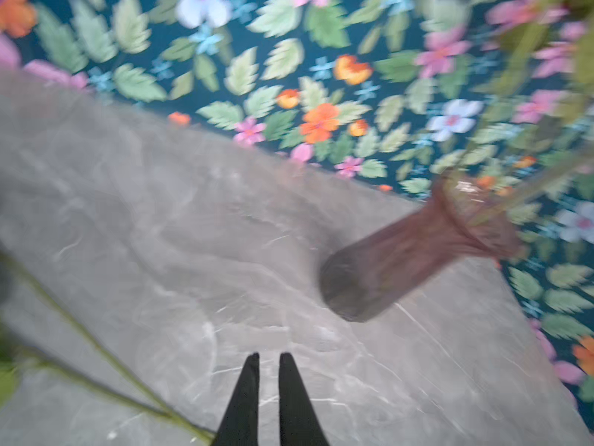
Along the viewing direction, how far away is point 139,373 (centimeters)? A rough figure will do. 23 cm.
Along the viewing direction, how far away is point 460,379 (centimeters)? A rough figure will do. 44 cm.
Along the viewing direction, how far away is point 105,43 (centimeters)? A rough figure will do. 34 cm.
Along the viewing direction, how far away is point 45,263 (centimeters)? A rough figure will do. 24 cm.
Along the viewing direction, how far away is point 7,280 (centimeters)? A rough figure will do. 21 cm.
